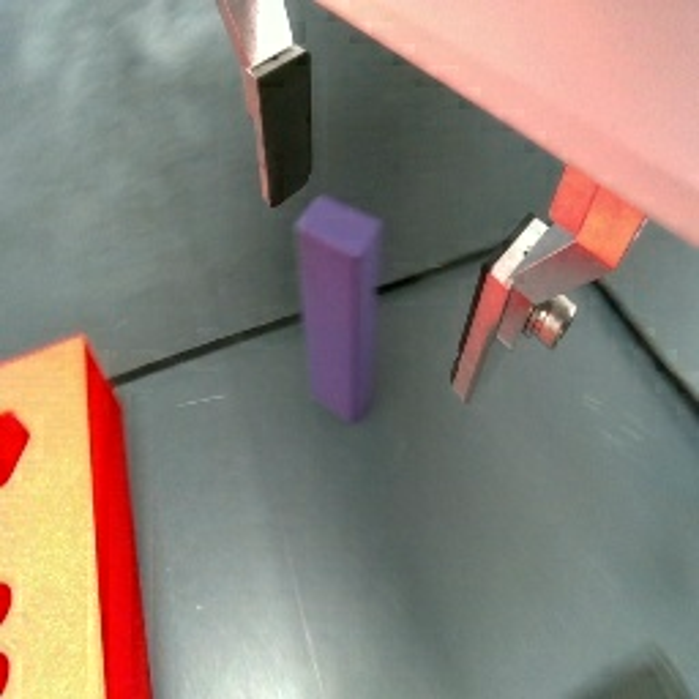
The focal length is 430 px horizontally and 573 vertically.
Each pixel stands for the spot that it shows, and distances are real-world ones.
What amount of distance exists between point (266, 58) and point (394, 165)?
0.178 metres

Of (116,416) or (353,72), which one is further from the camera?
(353,72)

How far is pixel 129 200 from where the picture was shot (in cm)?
25.7

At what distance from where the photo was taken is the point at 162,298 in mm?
268

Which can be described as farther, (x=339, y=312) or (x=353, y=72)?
(x=353, y=72)

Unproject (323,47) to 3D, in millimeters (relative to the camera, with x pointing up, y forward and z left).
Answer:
(146, 272, 11)

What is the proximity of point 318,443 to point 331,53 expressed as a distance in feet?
0.612

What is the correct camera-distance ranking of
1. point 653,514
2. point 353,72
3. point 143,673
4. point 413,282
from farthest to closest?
1. point 413,282
2. point 353,72
3. point 653,514
4. point 143,673

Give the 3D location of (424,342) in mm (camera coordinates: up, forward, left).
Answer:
(5, 288, -56)

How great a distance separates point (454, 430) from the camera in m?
0.256

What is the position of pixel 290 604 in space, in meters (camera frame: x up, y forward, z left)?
(-0.093, 0.210, 0.025)

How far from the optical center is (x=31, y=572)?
6.62 inches

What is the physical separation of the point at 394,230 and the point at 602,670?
220 millimetres

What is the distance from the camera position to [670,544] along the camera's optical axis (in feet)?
0.729

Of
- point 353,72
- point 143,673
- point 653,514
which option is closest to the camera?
point 143,673

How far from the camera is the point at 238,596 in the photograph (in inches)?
8.33

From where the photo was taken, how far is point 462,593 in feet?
0.694

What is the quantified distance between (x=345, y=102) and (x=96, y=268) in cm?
17.5

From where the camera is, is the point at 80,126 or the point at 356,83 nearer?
the point at 80,126

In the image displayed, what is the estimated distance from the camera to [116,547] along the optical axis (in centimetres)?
19.5

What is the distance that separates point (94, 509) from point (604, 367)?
298 millimetres

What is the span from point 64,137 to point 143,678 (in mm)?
222

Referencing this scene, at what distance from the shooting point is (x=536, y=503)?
23.4cm
